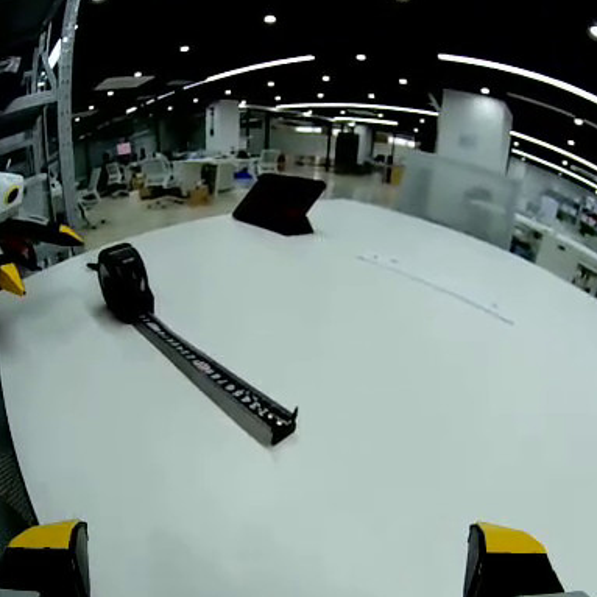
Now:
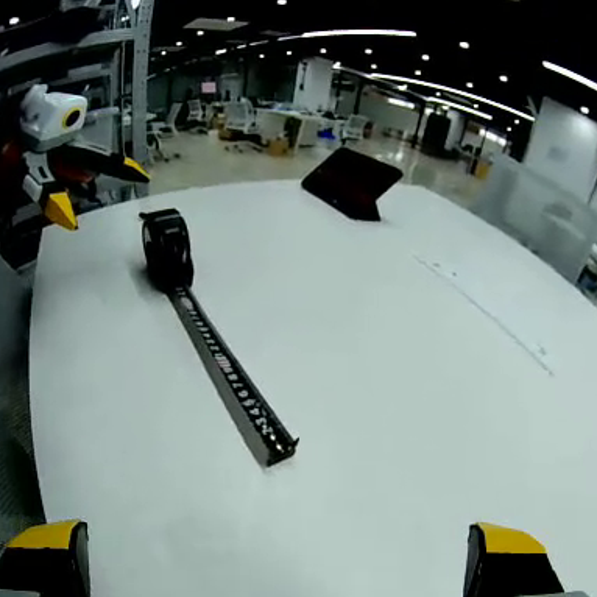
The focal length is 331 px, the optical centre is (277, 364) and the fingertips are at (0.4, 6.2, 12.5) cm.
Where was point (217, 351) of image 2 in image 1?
[194, 359]
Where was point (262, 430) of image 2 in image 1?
[259, 413]
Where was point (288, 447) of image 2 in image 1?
[289, 421]
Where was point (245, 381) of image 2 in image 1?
[229, 376]
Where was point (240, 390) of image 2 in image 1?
[227, 385]
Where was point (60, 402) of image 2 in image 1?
[40, 435]
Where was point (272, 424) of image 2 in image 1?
[266, 405]
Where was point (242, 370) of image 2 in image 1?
[223, 368]
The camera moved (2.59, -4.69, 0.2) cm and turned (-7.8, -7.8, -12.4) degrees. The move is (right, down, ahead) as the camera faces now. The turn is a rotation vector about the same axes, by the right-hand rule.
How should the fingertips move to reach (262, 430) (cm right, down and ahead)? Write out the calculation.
In image 1: (259, 413)
Lens distortion: small
Corrected for the turn = (259, 413) rotated by (7.8, 7.8, 12.4) degrees = (299, 368)
Disparity in y = 368 − 430 = -62 px
Pixels from centre = 368 − 364 = 4 px
Depth = (focal length × move down − pixels from centre × move ahead) ÷ disparity = (331 × (-4.69) − 4 × 0.2) ÷ (-62) = (-1552.39 − 0.8) ÷ (-62) = -1553.19 ÷ (-62) = 25.1 cm
Right of the camera = (x − centre x) × depth ÷ focal length = (262 − 277) × 25.1 ÷ 331 = -1.1 cm
Down from the camera = (y − centre y) × depth ÷ focal length = (430 − 364) × 25.1 ÷ 331 = 5.0 cm
From the fingertips = (right, down, depth) − fingertips = (-1.1, 5.0, 25.1) − (0.4, 6.2, 12.5) = (-1.5, -1.2, 12.6) cm
Is that point where the fingertips would close? no
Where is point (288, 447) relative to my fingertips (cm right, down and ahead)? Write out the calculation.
In image 1: (289, 421)
Lens distortion: small
Corrected for the turn = (289, 421) rotated by (7.8, 7.8, 12.4) degrees = (326, 382)
Disparity in y = 382 − 447 = -65 px
Pixels from centre = 382 − 364 = 18 px
Depth = (focal length × move down − pixels from centre × move ahead) ÷ disparity = (331 × (-4.69) − 18 × 0.2) ÷ (-65) = (-1552.39 − 3.6) ÷ (-65) = -1555.99 ÷ (-65) = 23.9 cm
Right of the camera = (x − centre x) × depth ÷ focal length = (288 − 277) × 23.9 ÷ 331 = 0.8 cm
Down from the camera = (y − centre y) × depth ÷ focal length = (447 − 364) × 23.9 ÷ 331 = 6.0 cm
From the fingertips = (right, down, depth) − fingertips = (0.8, 6.0, 23.9) − (0.4, 6.2, 12.5) = (0.4, -0.2, 11.4) cm
Is that point where the fingertips would close? no
